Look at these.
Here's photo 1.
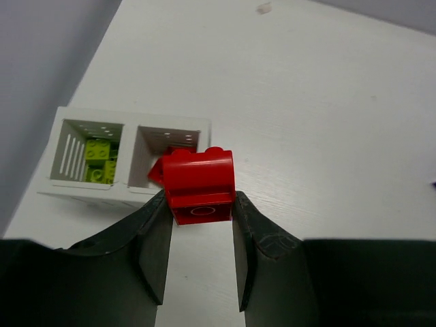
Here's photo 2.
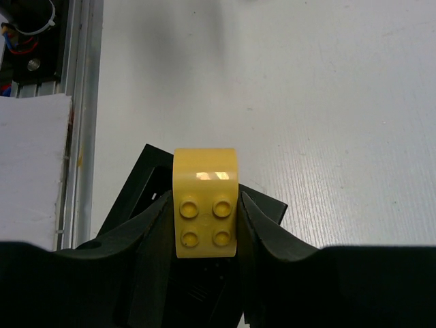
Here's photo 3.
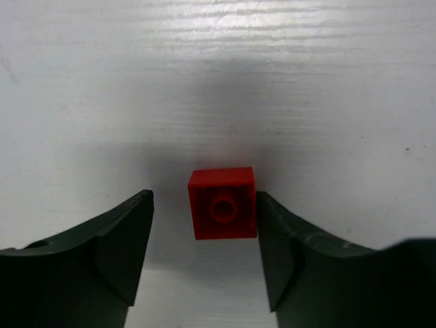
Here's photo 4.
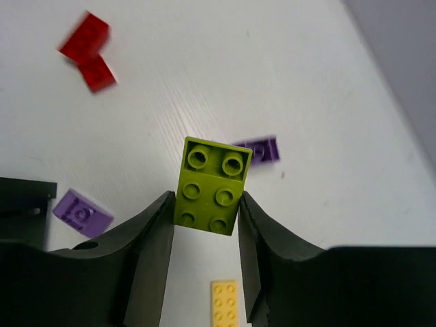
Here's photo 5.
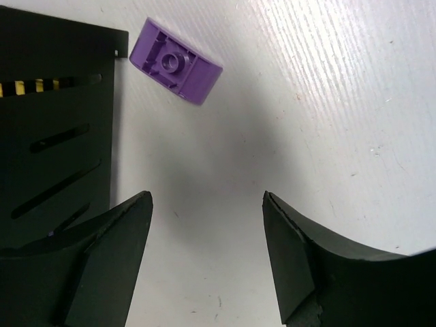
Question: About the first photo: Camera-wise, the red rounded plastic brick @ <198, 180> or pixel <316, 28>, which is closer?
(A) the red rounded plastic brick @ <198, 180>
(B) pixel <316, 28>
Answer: A

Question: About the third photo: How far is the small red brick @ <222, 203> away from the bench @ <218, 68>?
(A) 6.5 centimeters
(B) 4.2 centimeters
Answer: A

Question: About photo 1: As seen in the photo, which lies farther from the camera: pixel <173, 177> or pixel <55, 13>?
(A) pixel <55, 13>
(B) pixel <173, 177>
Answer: A

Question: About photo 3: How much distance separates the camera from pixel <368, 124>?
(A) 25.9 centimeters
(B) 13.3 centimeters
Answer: B

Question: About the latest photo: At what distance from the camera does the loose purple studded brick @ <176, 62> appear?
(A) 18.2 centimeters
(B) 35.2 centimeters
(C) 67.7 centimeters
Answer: A

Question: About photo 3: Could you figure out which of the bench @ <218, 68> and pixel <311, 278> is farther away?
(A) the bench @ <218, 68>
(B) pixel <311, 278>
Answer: A

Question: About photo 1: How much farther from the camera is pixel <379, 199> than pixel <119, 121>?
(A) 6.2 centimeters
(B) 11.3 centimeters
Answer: B

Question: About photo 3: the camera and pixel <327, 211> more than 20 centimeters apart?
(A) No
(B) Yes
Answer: A

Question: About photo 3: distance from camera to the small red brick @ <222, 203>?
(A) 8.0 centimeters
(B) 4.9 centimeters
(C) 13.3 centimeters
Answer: C

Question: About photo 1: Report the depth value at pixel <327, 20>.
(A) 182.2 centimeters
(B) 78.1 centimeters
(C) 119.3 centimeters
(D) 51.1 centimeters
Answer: D

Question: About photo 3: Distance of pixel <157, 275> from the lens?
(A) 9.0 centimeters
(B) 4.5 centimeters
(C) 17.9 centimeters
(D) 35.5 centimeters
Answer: C

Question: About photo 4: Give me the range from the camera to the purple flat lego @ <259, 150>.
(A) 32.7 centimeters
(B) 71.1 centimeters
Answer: A

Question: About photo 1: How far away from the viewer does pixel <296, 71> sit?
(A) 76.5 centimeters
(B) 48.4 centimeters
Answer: B

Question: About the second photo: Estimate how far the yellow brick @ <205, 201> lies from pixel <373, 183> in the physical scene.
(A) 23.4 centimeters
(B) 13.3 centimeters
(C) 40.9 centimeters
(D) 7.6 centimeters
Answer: A

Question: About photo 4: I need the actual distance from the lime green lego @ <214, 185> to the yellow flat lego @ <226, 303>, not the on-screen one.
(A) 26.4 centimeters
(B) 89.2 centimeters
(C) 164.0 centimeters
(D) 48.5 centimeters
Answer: A

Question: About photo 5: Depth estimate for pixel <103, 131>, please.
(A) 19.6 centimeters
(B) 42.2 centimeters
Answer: A

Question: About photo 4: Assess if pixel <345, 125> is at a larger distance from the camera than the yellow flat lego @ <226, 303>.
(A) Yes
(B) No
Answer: A

